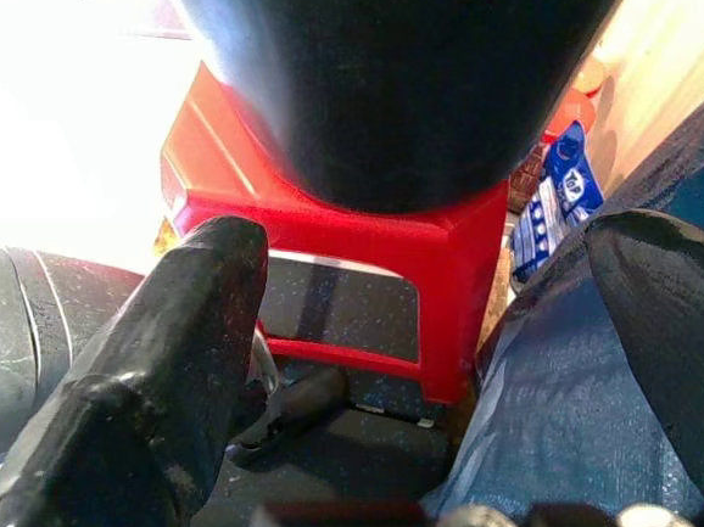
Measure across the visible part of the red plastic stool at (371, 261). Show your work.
True size ≈ 29.4 cm
Edge pixels: (162, 180), (485, 305)
Size in pixels = sqrt((485 - 162)^2 + (305 - 180)^2) = 346 px
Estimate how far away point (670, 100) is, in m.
0.61
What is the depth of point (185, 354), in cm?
6.1
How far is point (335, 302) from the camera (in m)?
0.75
